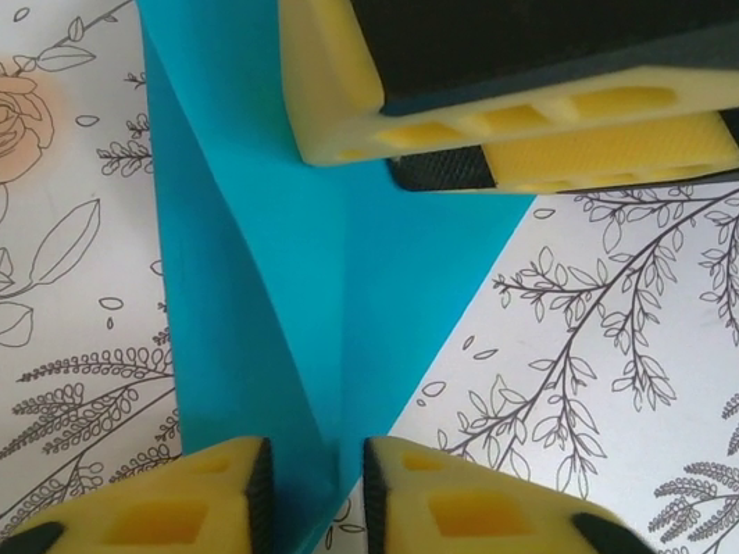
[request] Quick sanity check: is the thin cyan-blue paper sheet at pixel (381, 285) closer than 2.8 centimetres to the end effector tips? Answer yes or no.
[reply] No
